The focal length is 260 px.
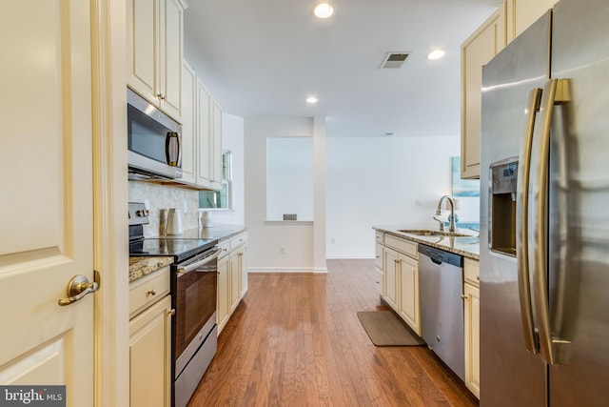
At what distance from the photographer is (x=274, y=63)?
9.12ft

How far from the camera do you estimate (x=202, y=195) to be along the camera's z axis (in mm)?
4414

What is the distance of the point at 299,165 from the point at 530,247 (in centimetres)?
533

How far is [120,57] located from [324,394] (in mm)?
1957

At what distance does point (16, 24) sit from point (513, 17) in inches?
81.1

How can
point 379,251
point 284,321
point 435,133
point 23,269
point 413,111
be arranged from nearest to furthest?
1. point 23,269
2. point 284,321
3. point 379,251
4. point 413,111
5. point 435,133

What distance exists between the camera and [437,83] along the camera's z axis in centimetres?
326

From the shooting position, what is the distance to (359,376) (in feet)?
5.88

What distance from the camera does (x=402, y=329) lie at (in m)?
2.46

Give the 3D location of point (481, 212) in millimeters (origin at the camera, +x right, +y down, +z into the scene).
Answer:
(749, 36, 1118)

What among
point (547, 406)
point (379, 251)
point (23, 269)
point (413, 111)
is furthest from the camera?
point (413, 111)

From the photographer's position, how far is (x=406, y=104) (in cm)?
396

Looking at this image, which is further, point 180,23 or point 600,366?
point 180,23

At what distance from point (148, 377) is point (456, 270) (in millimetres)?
1742

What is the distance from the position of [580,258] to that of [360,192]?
17.8 ft

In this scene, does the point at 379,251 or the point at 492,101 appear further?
the point at 379,251

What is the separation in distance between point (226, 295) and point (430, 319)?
5.63 ft

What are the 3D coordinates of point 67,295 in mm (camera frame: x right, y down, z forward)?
(-618, 240, 689)

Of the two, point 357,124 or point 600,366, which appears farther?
point 357,124

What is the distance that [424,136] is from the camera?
19.4 ft

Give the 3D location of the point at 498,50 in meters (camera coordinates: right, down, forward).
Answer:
(1.14, -0.90, 1.56)

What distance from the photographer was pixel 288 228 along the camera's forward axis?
466cm

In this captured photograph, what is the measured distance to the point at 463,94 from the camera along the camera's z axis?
74.9 inches
